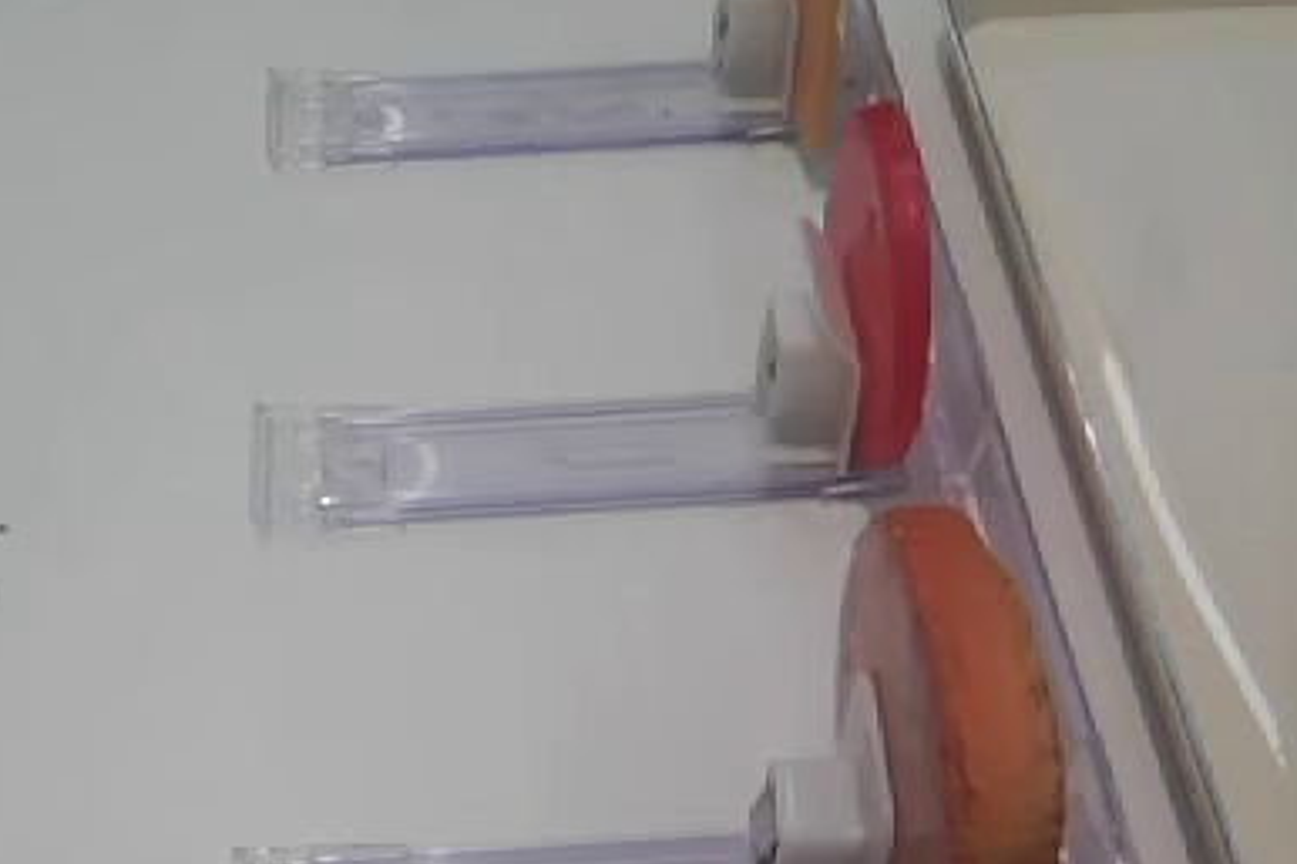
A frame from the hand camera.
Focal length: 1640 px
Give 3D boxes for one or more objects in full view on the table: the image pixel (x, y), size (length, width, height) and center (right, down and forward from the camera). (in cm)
1. clear plastic dispenser rack: [831, 405], [15.6, 5.6, 8.0], [-2.0, -2.0, 38.5] cm

